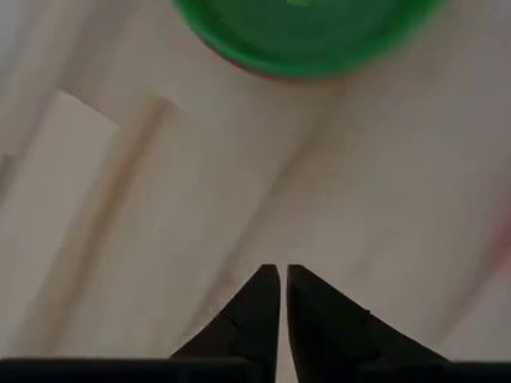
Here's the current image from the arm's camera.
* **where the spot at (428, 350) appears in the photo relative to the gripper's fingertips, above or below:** Below.
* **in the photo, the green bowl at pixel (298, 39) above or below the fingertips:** Above.
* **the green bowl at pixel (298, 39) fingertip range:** 11 centimeters.
